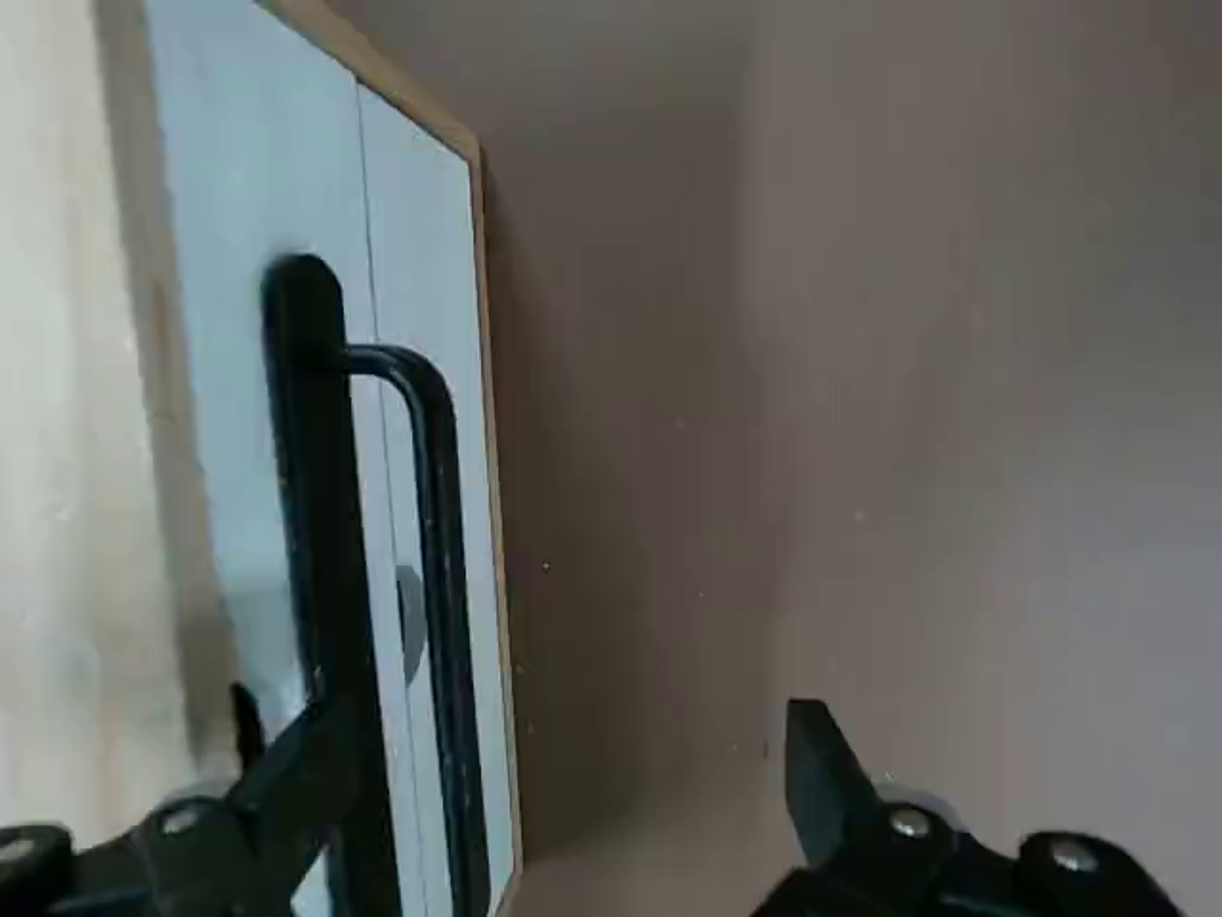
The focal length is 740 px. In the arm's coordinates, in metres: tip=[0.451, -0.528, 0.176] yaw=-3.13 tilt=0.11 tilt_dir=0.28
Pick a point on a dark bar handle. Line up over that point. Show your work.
Dark bar handle: at (316, 554)
Going straight down, the gripper lands at: (642, 522)
Offset right in the image ~ -0.057 m
Offset up in the image ~ 0.032 m (measured parallel to the ground, though from here the point appears below the landing spot)
Image right, in the arm's axes = (cos(yaw), sin(yaw)) = (cos(-3.13), sin(-3.13)) = (-1.000, -0.012)
Image up, in the arm's axes = (-sin(yaw), cos(yaw)) = (0.012, -1.000)
Move = offset right * image right + offset up * image up = -0.057 * (-1.000, -0.012) + 0.032 * (0.012, -1.000) = (0.057, -0.031) m
Target = tip + move = (0.451, -0.528) + (0.057, -0.031) = (0.508, -0.559) m
Distance to move = sqrt(0.057**2 + (-0.031)**2) = 0.065 m
Lined up already (within 0.02 m)? 0.065 >= 0.02, so no
